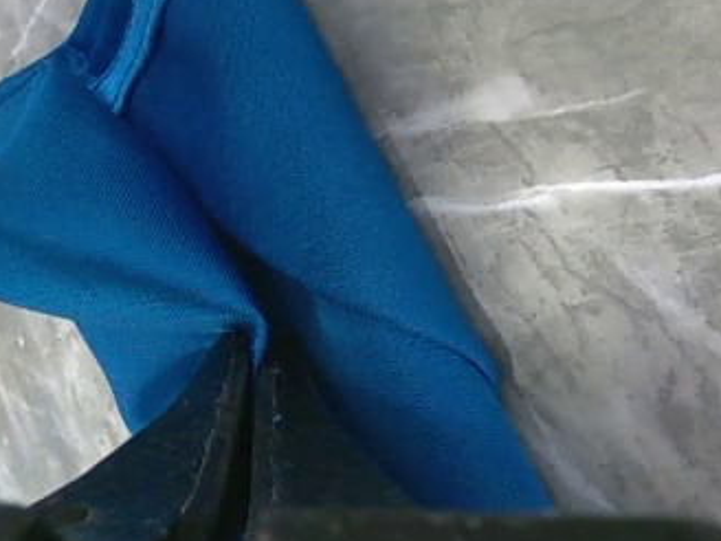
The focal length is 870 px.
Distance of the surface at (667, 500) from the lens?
4.4 inches.
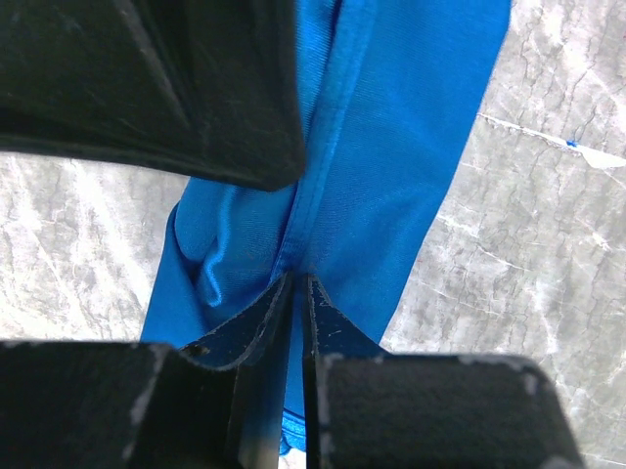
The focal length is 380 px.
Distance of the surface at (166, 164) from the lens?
3.2 inches.
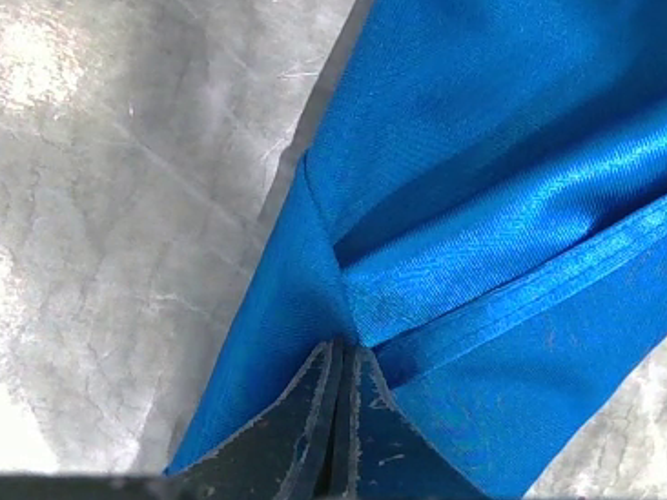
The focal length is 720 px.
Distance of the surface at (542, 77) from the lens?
5.7 inches.
